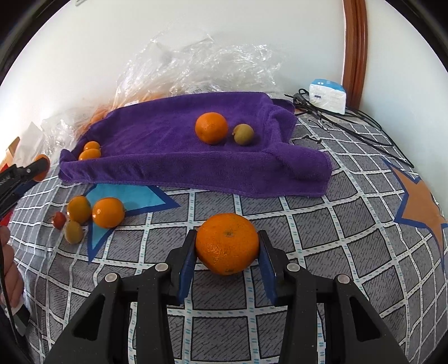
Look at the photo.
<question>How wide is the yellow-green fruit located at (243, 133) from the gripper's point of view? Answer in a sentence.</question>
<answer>The real-world width of the yellow-green fruit located at (243, 133) is close to 2.6 cm.</answer>
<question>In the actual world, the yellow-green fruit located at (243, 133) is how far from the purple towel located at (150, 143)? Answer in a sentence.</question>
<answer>The distance from the yellow-green fruit located at (243, 133) to the purple towel located at (150, 143) is 14.2 cm.</answer>
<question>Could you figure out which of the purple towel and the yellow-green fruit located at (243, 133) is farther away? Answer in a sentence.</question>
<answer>Seen from the camera, of the purple towel and the yellow-green fruit located at (243, 133) the further one is the purple towel.</answer>
